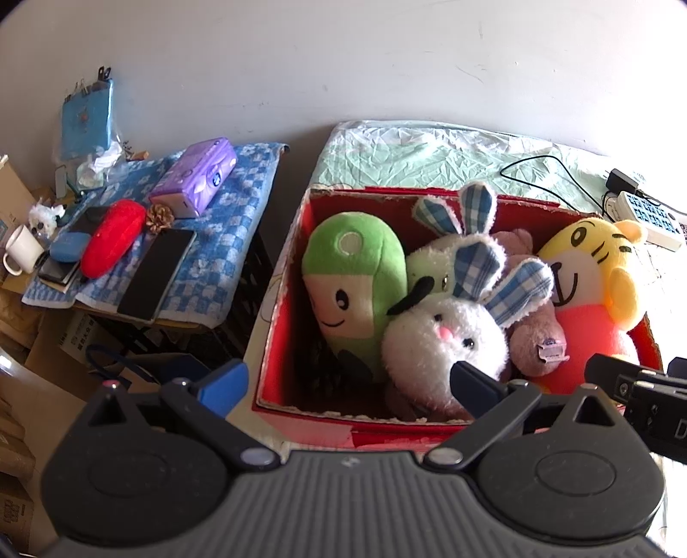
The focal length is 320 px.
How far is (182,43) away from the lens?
46.4cm

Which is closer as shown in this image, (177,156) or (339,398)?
(339,398)

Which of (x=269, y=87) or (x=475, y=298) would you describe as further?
(x=269, y=87)

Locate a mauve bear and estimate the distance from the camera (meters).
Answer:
(537, 339), 0.181 meters

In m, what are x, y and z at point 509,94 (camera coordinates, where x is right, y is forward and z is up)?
(0.315, 0.507, 0.387)

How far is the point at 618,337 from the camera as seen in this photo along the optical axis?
0.17 m

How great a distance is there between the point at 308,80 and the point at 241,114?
18.1 cm

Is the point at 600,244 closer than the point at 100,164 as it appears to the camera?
Yes

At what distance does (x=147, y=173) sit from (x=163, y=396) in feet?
2.44

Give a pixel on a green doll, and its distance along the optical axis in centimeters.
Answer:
[357, 275], 20.4 centimeters

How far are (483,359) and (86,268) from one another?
1.809ft

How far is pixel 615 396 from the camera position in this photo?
0.354ft

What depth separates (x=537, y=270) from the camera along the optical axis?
0.604ft

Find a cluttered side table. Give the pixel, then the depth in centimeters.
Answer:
[223, 223], 46.4 centimeters

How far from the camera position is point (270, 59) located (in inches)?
20.25

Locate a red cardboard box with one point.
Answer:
(279, 301)

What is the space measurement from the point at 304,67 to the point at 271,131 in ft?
0.59

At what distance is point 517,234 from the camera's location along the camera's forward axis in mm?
272

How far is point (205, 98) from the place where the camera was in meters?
0.58

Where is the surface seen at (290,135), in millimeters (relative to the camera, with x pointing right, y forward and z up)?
(-145, 663, 342)

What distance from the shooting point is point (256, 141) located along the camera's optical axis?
68.3cm
